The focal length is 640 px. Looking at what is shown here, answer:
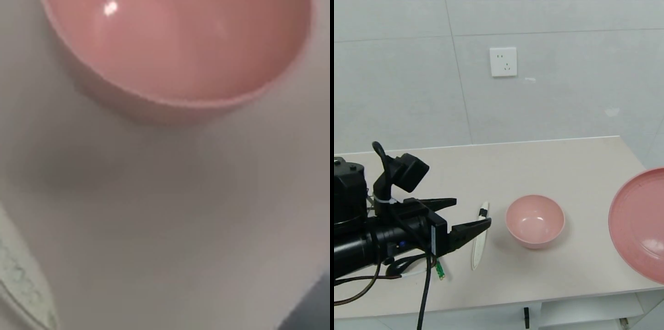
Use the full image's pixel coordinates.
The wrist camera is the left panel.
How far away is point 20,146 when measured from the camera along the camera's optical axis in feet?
1.126

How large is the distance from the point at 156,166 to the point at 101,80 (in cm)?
8.0

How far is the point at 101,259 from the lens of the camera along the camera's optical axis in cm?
32.9

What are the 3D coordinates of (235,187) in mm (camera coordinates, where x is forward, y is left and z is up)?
(363, -40, -12)

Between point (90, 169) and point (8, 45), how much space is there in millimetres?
90

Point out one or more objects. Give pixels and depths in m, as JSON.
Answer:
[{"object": "white knife", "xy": [8, 280], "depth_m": 0.308}]

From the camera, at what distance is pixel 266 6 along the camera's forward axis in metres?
0.356

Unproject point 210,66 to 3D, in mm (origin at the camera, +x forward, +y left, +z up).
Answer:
(375, -27, 59)

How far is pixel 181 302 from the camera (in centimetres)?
33.0

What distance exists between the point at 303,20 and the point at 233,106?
2.82 inches

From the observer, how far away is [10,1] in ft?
1.243

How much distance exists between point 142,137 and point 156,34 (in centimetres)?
6.8

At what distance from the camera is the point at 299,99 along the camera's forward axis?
0.397 metres

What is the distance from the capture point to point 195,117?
0.317 metres

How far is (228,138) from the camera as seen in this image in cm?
37.4
